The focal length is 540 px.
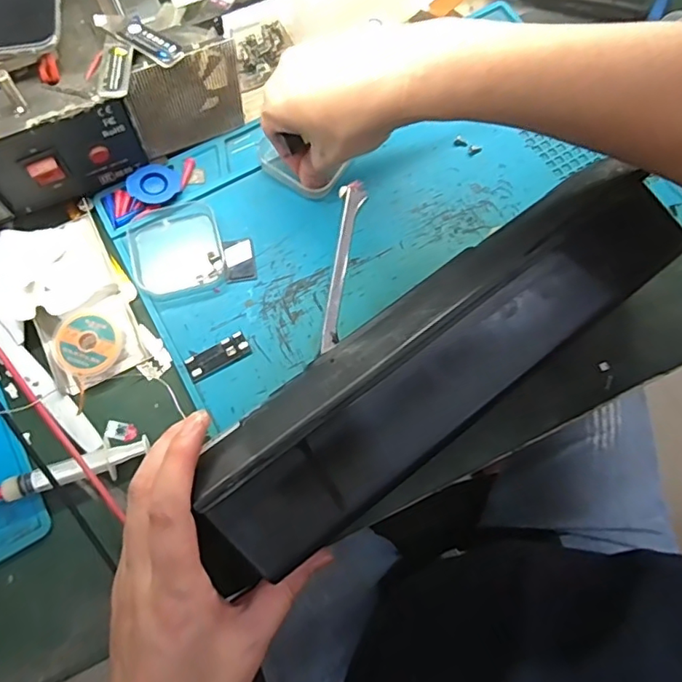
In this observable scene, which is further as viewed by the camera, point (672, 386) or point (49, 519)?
point (672, 386)

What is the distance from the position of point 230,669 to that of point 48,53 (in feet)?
1.173

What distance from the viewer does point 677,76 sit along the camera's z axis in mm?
238

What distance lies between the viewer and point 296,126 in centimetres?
32.0

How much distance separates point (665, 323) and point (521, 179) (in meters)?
0.139

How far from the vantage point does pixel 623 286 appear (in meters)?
0.334

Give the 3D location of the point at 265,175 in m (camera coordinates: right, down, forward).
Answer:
(-0.058, -0.126, 0.399)

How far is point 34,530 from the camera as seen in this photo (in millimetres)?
315

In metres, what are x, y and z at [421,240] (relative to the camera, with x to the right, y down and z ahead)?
(0.057, -0.073, 0.392)

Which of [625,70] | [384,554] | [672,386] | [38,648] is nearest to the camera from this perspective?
[625,70]

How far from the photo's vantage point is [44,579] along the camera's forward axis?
311 millimetres

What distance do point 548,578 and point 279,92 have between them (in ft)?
1.205

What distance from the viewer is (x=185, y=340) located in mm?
358

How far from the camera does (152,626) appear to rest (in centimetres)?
25.1

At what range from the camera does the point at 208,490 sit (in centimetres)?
26.1

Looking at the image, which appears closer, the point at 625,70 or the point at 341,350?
the point at 625,70

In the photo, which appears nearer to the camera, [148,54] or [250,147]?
[148,54]

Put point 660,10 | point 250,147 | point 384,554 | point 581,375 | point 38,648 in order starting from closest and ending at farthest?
point 38,648 → point 581,375 → point 250,147 → point 660,10 → point 384,554

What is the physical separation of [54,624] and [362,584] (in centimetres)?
32.1

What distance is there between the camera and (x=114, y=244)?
1.219 feet

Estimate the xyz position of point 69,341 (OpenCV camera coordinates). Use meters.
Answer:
(-0.180, 0.000, 0.342)

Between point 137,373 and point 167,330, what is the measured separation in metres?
0.035

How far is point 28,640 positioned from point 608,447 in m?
0.558
